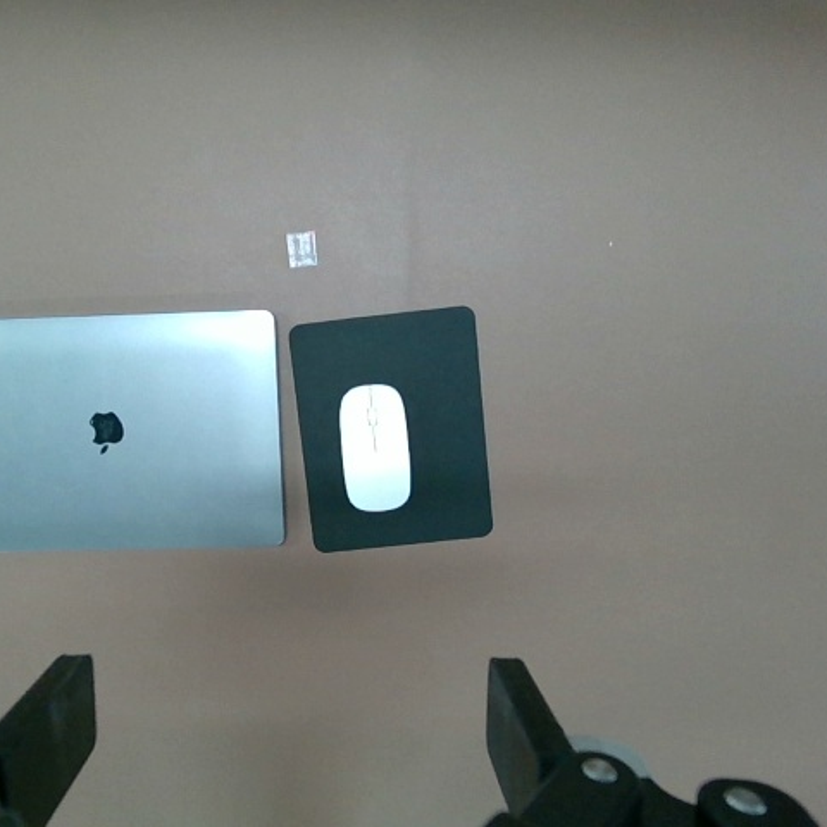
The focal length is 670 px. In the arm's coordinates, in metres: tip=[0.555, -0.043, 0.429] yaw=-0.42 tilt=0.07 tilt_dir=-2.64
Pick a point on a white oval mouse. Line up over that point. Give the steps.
White oval mouse: pixel (373, 409)
Going straight down, the gripper lands at: (345, 419)
Error right in the picture ≈ 0.025 m
Error up in the picture ≈ 0.009 m
Picture right, in the arm's axes = (cos(yaw), sin(yaw)) = (cos(-0.42), sin(-0.42)) = (0.913, -0.408)
Picture up, in the arm's axes = (-sin(yaw), cos(yaw)) = (0.408, 0.913)
Move = error right × picture right + error up × picture up = 0.025 × (0.913, -0.408) + 0.009 × (0.408, 0.913) = (0.026, -0.002) m
Target = tip + move = (0.555, -0.043) + (0.026, -0.002) = (0.581, -0.045) m
Length of the move = √(0.026² + (-0.002)²) = 0.026 m
Already lined up (within 0.02 m)? 0.026 ≥ 0.02, so no
